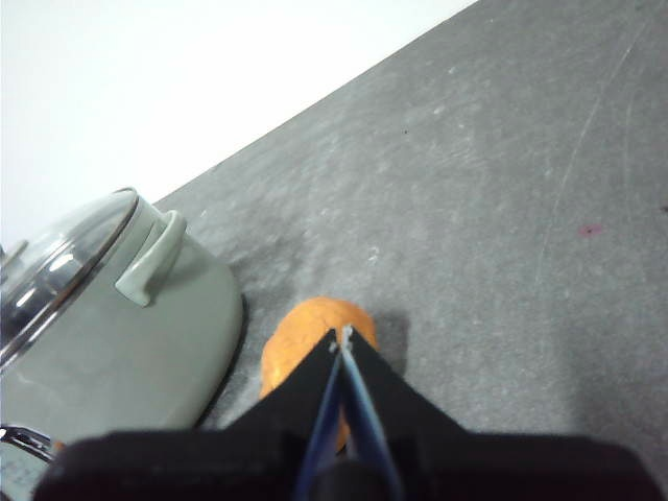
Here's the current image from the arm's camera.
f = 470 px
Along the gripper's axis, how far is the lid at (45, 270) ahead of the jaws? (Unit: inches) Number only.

7.1

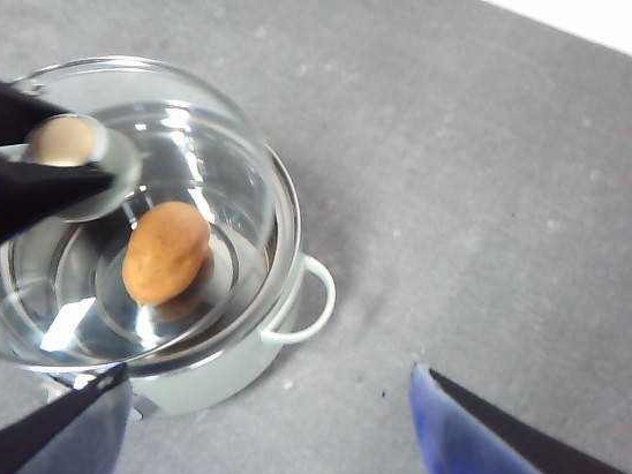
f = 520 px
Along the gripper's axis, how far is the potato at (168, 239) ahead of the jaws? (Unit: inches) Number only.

11.1

